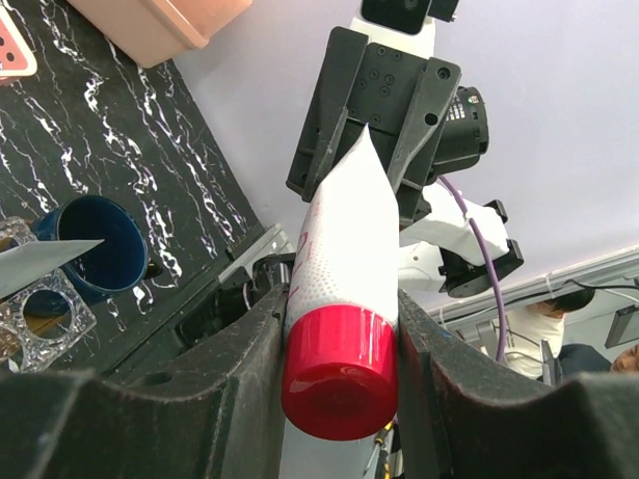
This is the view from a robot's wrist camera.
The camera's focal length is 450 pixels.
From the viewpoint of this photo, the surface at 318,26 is 30.0 inches away.
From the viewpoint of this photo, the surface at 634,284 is 29.5 inches away.
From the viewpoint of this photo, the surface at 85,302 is 15.2 inches away.
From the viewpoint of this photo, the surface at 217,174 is 31.7 inches away.
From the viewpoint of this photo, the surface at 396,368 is 4.3 inches away.
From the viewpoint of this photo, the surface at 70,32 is 23.7 inches away.
